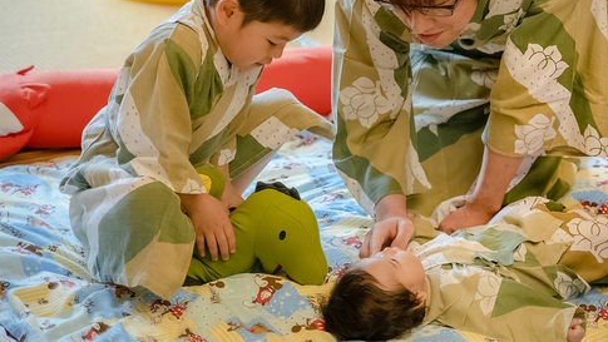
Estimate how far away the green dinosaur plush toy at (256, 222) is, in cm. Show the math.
Edge pixels: (186, 273), (328, 273)
True size ≈ 20.1 cm
Size in the image = 328 − 186 = 142 px
Focal length ≈ 2450 px
Depth = focal length × true size ÷ size in the image = 2450 × 20.1 ÷ 142 = 346.8 cm
